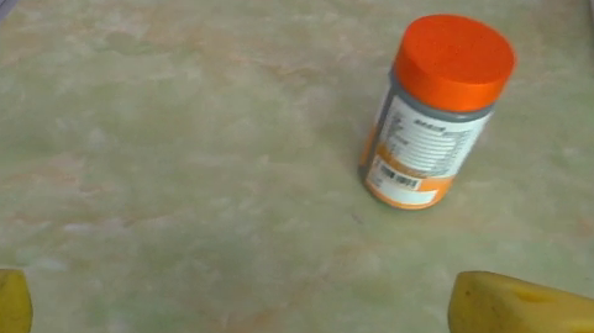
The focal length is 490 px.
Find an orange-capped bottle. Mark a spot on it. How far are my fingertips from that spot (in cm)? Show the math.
Where the fingertips would meet: at (239, 265), depth ≈ 9.5 cm
Orange-capped bottle: at (453, 64), depth ≈ 21.9 cm
Forward = object depth - fingertip depth = 21.9 - 9.5 = 12.4 cm
Right of the fingertips ≈ 9.9 cm
Down from the fingertips ≈ -5.2 cm
Distance = √(forward² + right² + down²) = √(12.4² + 9.9² + (-5.2)²) = 16.7 cm
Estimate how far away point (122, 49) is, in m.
0.394
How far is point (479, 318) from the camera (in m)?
0.086
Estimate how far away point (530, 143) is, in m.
0.325
